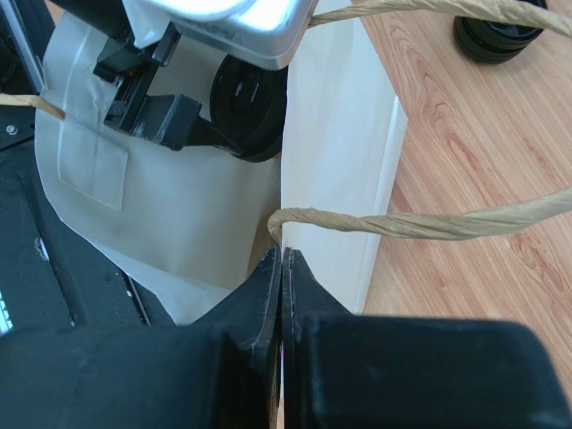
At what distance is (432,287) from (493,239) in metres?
0.089

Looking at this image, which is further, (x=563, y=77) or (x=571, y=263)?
(x=563, y=77)

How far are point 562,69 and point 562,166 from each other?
0.423 ft

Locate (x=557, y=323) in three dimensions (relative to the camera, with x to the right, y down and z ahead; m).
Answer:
(0.293, 0.118, 0.413)

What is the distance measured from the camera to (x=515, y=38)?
41.7 cm

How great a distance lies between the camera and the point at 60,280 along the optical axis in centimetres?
39.3

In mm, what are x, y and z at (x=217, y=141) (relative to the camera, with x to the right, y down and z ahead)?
(-41, -43, 227)

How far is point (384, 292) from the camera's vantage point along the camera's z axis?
1.350 feet

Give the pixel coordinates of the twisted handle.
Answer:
[487,218]

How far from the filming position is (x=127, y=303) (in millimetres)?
395

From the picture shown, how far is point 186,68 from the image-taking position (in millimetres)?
253

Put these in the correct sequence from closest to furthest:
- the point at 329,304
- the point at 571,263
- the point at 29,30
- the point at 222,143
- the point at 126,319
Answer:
the point at 329,304
the point at 222,143
the point at 126,319
the point at 571,263
the point at 29,30

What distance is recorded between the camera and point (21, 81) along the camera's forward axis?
0.436 m

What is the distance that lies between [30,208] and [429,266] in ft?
1.431

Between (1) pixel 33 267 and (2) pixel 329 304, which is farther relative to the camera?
(1) pixel 33 267

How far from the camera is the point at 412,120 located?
453 millimetres

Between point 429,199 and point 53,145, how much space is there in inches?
14.77

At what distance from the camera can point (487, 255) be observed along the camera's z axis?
424 mm
